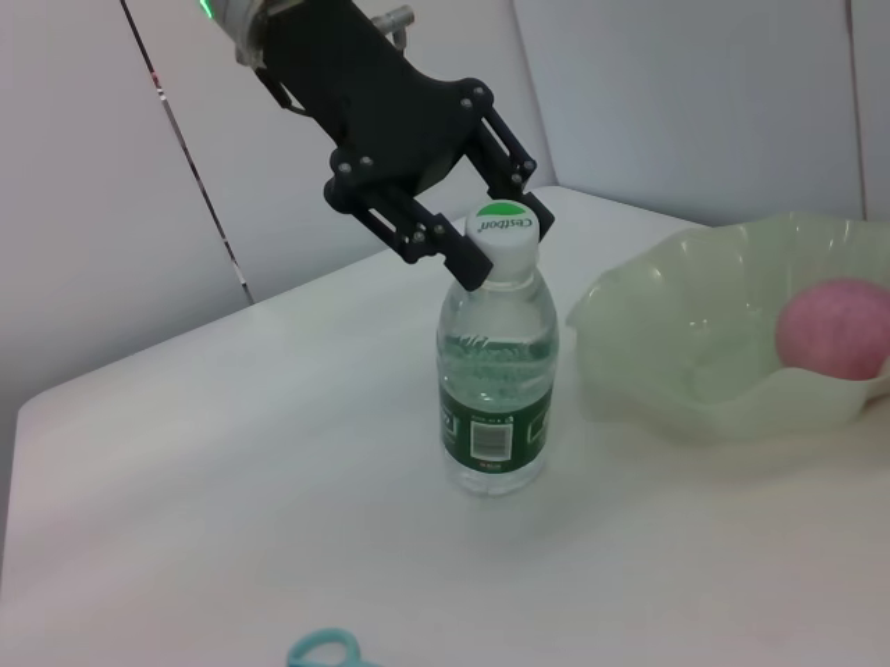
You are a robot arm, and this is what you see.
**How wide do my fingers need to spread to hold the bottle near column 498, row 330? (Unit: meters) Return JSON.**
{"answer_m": 0.061}

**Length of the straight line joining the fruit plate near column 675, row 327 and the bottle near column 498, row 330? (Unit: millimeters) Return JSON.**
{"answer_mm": 191}

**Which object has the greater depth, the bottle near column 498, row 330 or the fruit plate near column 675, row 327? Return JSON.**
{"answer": "fruit plate"}

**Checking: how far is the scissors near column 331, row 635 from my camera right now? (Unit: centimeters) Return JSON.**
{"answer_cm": 41.1}

